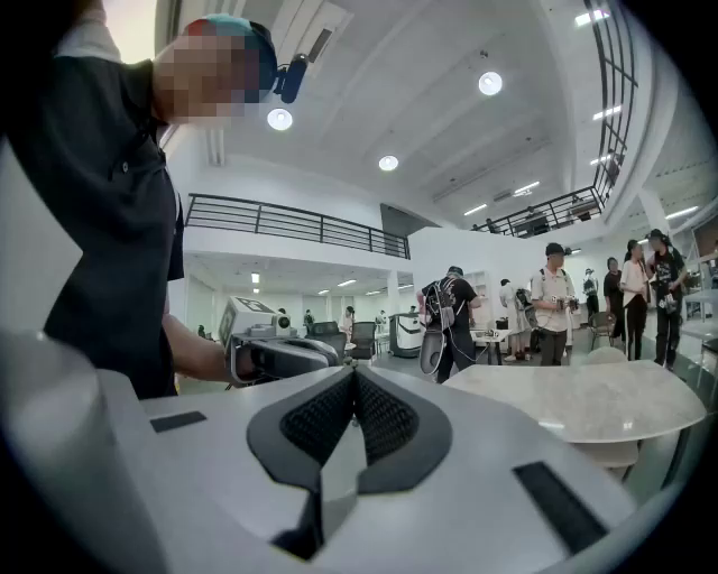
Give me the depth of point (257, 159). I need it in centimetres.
349.6 cm
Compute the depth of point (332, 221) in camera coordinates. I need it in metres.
4.378 m
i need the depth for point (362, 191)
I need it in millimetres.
5183 mm
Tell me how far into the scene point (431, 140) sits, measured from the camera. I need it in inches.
150.5 in
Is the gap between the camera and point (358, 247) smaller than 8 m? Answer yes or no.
yes
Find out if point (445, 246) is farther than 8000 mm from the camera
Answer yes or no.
no
